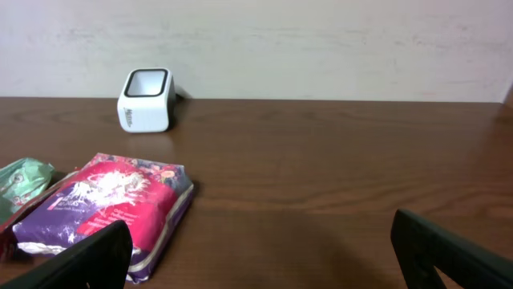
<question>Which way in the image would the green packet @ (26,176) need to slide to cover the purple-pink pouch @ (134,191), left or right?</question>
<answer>Right</answer>
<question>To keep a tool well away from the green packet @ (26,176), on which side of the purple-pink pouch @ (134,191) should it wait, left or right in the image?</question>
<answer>Right</answer>
